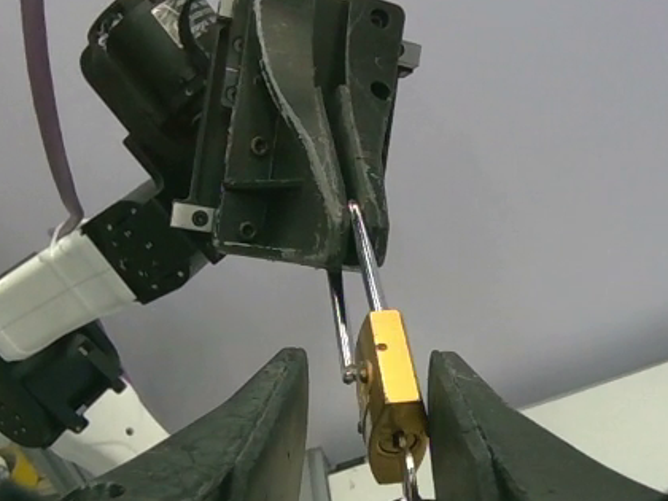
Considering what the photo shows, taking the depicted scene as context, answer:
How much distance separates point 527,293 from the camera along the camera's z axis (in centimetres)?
84.1

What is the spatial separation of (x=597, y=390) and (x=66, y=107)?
0.69 m

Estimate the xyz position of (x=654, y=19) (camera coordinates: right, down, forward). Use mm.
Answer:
(341, -245, 720)

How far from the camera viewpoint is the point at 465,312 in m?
0.84

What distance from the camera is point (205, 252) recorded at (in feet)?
1.21

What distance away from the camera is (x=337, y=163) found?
8.05 inches

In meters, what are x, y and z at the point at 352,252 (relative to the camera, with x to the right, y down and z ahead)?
(0.005, 0.001, 0.185)

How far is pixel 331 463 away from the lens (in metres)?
0.91

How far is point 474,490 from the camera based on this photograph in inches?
3.10

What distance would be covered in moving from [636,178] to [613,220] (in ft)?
0.18

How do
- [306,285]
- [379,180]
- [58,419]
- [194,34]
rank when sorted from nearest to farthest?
[379,180] → [194,34] → [58,419] → [306,285]

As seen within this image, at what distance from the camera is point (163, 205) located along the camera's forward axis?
0.37 m

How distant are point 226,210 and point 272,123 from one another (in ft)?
0.12

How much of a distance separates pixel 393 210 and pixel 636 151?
291 mm

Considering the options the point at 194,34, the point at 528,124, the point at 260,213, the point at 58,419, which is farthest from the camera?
the point at 528,124

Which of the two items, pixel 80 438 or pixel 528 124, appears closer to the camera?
pixel 80 438

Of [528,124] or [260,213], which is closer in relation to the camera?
[260,213]

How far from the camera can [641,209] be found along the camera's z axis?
81.0 centimetres

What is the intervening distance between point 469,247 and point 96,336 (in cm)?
43.0

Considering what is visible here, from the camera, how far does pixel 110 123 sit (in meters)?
0.70

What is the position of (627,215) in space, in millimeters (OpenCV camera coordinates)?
(354, -42, 811)

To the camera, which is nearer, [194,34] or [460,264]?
[194,34]

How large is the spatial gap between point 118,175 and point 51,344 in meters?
0.24
